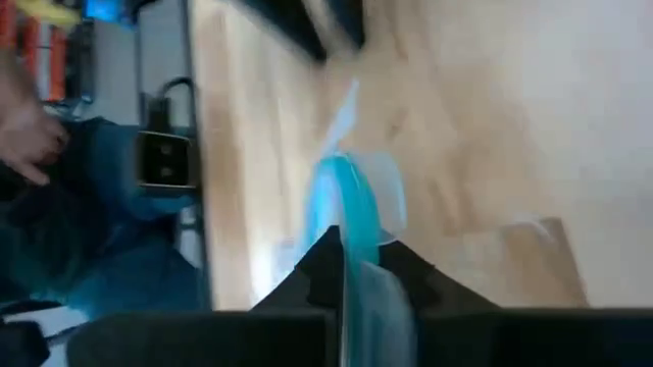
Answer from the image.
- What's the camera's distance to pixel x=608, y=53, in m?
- I'd estimate 0.108 metres.
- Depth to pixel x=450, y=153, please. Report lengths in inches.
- Depth: 5.5 inches.
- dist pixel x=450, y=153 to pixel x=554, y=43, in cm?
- They're about 5.3 centimetres apart.
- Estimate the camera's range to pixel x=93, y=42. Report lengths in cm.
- Pixel x=93, y=42 sits about 297.2 centimetres away.
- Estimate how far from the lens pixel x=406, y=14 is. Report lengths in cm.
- It's about 15.9 centimetres away.
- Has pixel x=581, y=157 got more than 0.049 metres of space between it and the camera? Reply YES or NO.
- YES
